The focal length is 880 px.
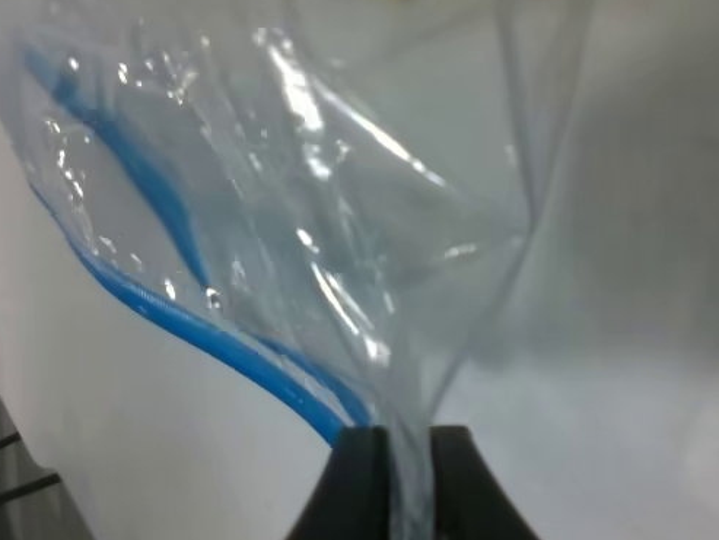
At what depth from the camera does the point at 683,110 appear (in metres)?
0.126

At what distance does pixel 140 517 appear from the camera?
14.72 inches

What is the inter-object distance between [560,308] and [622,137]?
0.032 meters

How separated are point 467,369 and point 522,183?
42 mm

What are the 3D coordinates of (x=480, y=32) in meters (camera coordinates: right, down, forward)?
(0.022, -0.043, 0.160)

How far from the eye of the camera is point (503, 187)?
16.1 cm

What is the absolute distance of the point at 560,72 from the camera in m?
0.144

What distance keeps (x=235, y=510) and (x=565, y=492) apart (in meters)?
0.157

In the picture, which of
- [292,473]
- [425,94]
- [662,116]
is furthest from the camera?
[292,473]

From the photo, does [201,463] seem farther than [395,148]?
Yes

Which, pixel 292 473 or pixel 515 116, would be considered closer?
pixel 515 116

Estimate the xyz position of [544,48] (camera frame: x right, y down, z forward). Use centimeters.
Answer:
(3.1, -3.7, 14.7)

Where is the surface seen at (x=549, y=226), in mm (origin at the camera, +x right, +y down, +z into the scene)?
(33, -7, 152)

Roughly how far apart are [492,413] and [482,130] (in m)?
0.055

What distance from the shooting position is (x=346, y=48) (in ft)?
0.648

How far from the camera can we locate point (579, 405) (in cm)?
15.1

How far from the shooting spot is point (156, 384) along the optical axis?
334mm

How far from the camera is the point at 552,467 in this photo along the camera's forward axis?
0.159m

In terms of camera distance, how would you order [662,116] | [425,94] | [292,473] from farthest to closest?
[292,473] > [425,94] > [662,116]

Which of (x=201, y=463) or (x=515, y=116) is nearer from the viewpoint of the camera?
(x=515, y=116)

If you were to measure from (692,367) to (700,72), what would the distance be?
4.3 cm

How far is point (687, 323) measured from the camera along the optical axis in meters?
0.130
